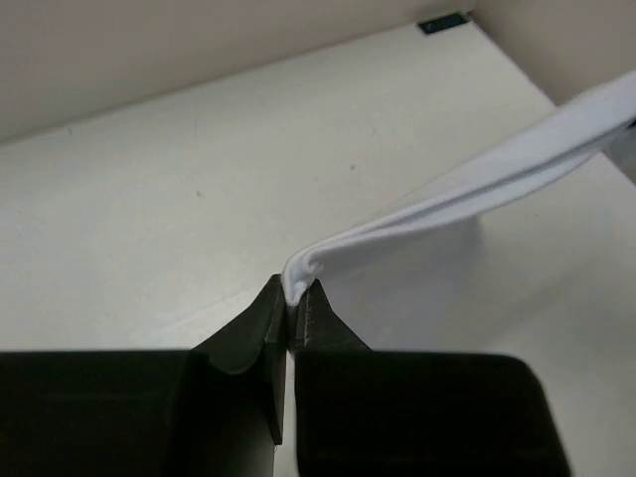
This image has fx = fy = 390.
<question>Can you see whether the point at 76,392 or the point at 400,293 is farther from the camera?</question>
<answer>point at 400,293</answer>
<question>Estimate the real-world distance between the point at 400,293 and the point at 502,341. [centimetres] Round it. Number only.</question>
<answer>13</answer>
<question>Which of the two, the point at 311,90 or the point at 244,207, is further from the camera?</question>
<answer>point at 311,90</answer>
